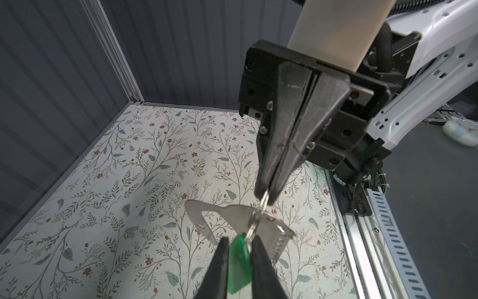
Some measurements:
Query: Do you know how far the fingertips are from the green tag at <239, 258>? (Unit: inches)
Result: 0.4
